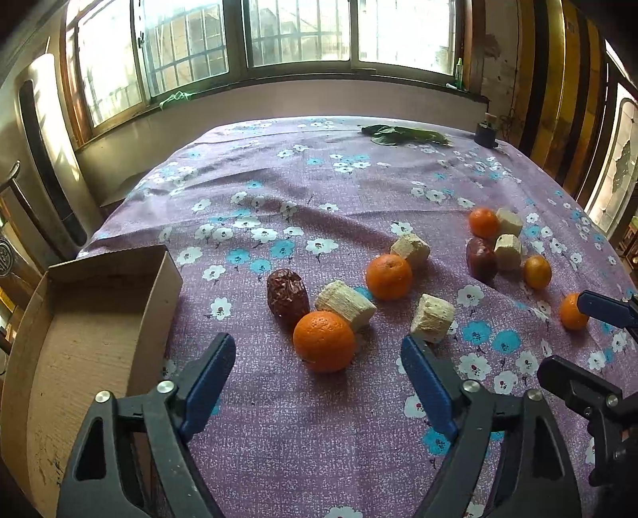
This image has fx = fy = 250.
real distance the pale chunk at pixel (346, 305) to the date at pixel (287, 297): 38 mm
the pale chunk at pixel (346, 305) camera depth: 146 mm
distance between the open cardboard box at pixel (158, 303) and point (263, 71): 1385 mm
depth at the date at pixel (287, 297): 155 mm
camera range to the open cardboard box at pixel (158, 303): 141 mm
